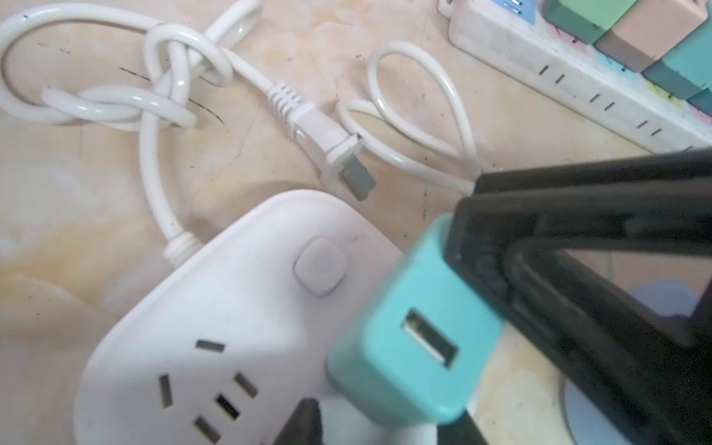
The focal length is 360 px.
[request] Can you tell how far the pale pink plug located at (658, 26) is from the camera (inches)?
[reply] Approximately 8.4in.
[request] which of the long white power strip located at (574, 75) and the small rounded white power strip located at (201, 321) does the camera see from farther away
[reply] Farther: the long white power strip
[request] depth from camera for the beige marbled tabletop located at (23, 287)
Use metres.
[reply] Its depth is about 0.121m.
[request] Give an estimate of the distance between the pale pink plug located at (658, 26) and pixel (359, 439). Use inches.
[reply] It comes to 10.9in.
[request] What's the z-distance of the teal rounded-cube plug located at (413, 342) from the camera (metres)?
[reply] Depth: 0.076m.
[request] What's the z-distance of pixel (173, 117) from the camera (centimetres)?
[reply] Estimated at 13.7cm.
